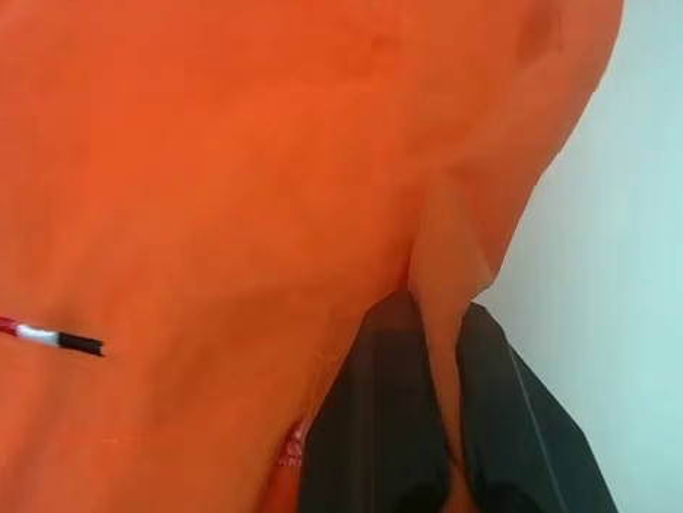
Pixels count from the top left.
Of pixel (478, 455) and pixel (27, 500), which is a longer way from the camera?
pixel (27, 500)
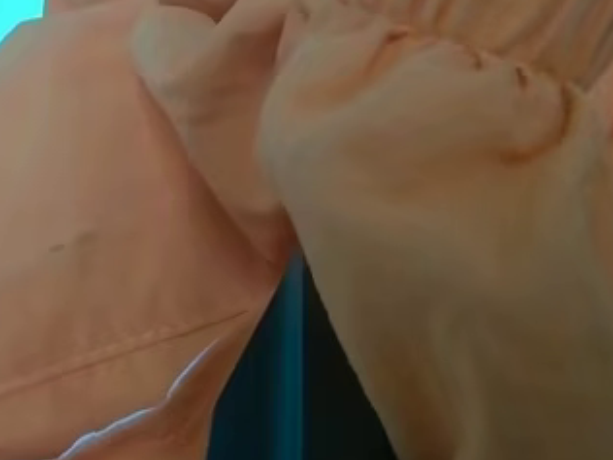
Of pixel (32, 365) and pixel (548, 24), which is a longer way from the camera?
pixel (32, 365)
